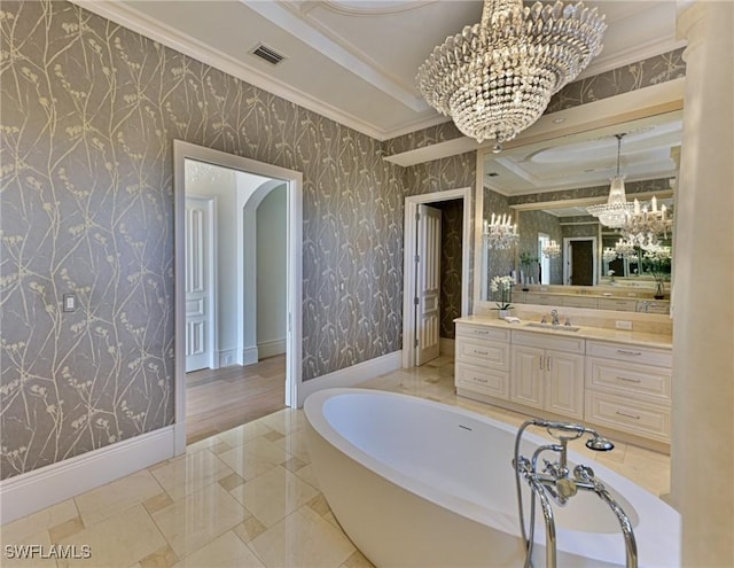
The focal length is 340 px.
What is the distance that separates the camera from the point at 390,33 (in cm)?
249

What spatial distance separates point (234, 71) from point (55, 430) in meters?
2.77

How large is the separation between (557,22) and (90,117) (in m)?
2.69

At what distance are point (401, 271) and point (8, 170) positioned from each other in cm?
377

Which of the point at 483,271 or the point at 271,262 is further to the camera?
the point at 271,262

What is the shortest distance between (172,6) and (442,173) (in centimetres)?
307

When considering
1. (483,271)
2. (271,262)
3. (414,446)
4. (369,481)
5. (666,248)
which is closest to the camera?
(369,481)

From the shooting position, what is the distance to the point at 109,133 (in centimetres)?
211

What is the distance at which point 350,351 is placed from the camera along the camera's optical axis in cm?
394

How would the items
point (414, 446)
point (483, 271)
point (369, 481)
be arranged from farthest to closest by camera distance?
point (483, 271)
point (414, 446)
point (369, 481)

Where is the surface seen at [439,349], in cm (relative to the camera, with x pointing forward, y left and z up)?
(544, -118, -106)

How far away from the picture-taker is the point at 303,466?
7.77 ft

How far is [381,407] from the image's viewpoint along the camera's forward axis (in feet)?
7.42

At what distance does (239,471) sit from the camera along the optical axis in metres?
2.30

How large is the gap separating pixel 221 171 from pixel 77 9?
2.68m

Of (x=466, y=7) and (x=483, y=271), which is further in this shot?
(x=483, y=271)

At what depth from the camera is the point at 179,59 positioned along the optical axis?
2.41 m

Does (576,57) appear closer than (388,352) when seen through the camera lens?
Yes

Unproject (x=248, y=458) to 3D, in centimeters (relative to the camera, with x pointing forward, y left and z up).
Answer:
(246, 87, -128)

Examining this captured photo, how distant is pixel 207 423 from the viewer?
299 centimetres

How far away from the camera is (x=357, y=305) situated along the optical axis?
400 centimetres

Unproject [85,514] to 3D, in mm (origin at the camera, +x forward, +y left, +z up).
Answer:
(1877, 1576, -1290)

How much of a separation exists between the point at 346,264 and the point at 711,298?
3.42 metres
